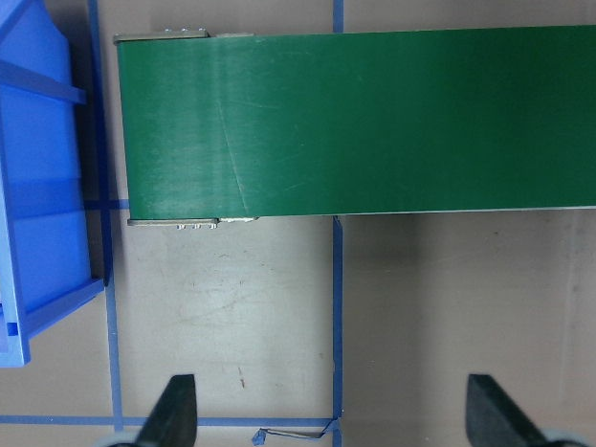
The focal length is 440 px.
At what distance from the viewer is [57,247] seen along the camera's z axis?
40.1 centimetres

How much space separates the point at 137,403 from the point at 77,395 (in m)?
0.066

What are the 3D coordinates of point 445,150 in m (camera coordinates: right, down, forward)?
(0.124, -0.061, 0.374)

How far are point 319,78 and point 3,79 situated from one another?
0.236m

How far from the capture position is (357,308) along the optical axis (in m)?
0.461

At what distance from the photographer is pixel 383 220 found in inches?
17.67

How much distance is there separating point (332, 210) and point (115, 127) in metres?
0.238

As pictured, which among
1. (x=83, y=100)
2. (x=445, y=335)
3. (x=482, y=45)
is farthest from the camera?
(x=445, y=335)

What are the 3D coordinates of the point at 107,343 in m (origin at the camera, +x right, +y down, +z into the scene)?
(-0.202, 0.127, 0.473)

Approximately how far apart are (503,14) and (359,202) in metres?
0.236

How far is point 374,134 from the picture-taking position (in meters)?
0.373

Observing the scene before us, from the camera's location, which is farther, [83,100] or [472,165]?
[83,100]

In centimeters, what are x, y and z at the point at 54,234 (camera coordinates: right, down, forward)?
(-21.7, 0.9, 39.6)

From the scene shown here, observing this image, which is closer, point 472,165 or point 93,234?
point 472,165

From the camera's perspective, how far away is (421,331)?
462 millimetres

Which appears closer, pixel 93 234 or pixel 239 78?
pixel 239 78

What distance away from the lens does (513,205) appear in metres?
0.377

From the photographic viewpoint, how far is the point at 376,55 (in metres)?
0.365

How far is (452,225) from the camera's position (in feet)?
1.468

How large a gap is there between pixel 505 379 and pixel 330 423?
19.1 centimetres

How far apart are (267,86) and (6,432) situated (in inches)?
18.50

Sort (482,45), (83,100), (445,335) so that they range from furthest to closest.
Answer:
(445,335), (83,100), (482,45)

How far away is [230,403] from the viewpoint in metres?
0.477
